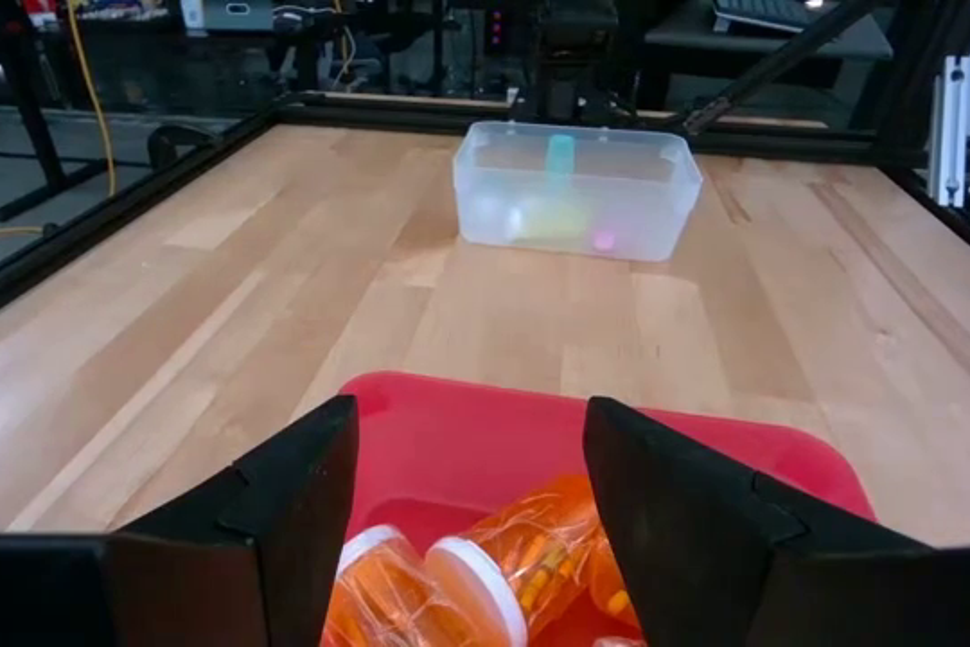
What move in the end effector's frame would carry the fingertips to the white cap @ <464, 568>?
right by 0.4cm, then down by 8.0cm, then forward by 5.2cm

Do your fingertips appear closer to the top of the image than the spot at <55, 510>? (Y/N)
Y

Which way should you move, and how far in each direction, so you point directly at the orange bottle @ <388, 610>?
left by 2.0cm, then down by 8.8cm

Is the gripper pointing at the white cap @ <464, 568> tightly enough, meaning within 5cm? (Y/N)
N

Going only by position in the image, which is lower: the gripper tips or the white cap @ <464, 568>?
the white cap @ <464, 568>

